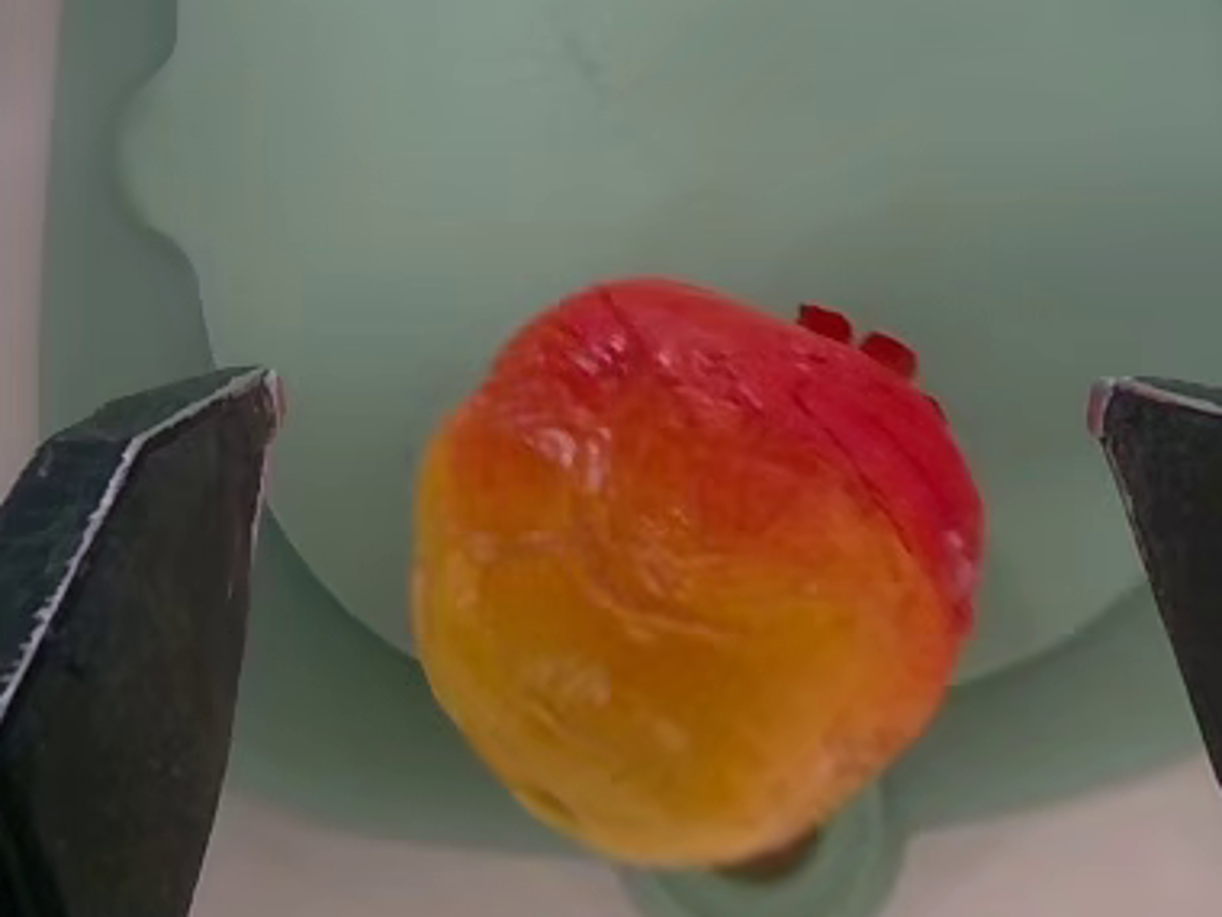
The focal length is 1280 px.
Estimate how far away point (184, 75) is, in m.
0.215
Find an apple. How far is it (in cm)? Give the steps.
Position in the image: (693, 564)
Edge pixels: (629, 860), (747, 306)
Span in pixels = √((747 - 629)² + (860 - 306)²) = 566 px
Physical span ≈ 6.1 cm
Distance = focal length × physical span / span in pixels = 1280 × 6.1 / 566 = 13.8 cm
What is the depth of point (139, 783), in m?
0.070
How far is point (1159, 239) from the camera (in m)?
0.194
